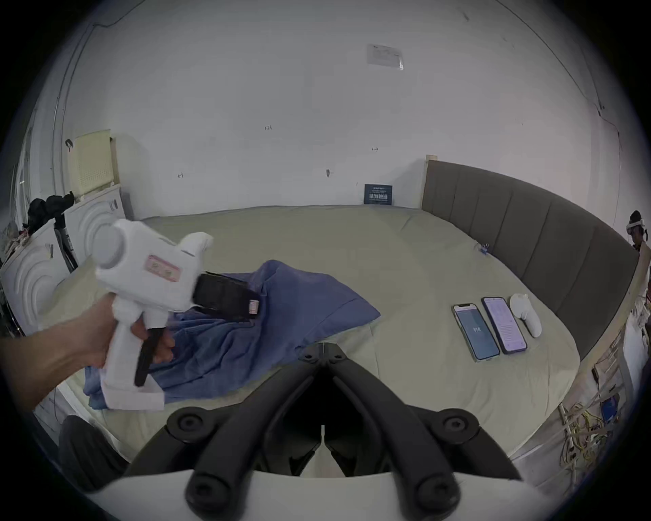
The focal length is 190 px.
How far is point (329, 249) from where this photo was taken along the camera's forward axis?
592 mm

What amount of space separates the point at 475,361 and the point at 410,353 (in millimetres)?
133

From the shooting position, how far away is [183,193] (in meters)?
1.027

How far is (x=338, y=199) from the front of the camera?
1.124m

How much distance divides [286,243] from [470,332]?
0.570m

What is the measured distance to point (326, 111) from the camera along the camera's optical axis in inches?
33.59

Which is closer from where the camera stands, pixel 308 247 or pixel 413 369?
pixel 413 369

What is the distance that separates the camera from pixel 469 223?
0.628 meters

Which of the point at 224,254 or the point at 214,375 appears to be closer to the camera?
the point at 214,375

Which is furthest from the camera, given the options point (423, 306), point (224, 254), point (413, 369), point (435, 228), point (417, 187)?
point (417, 187)

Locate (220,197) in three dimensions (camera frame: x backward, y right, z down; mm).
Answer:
(-1068, -670, -404)

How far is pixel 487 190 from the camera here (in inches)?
20.32

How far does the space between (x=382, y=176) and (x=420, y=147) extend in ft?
1.056

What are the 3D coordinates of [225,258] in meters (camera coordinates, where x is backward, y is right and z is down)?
(-0.541, -0.306, -0.008)

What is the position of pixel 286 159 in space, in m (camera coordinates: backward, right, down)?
(-0.991, -0.222, -0.578)

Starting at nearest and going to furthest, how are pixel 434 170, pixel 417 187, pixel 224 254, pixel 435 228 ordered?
pixel 224 254
pixel 435 228
pixel 434 170
pixel 417 187

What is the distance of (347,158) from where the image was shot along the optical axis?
100.0cm

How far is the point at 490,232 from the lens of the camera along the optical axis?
0.513m

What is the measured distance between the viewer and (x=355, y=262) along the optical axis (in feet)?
1.714

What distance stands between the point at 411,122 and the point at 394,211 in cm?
58.4

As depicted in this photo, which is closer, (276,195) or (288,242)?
(288,242)

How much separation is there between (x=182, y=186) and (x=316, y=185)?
91.5 cm

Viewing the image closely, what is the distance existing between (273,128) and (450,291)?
112.3 cm
